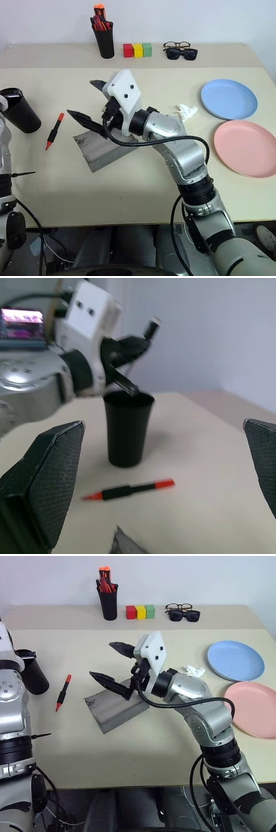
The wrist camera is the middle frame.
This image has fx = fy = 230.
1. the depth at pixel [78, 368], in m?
The distance between the lens and pixel [78, 368] is 0.235 m.
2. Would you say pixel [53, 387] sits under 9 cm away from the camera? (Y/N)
N.
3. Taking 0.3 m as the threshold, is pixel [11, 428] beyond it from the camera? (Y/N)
N.
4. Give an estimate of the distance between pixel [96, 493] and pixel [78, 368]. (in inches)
The distance separating pixel [96, 493] and pixel [78, 368] is roughly 6.9 in.
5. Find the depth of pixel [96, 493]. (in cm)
The camera sees pixel [96, 493] at a depth of 31.3 cm.
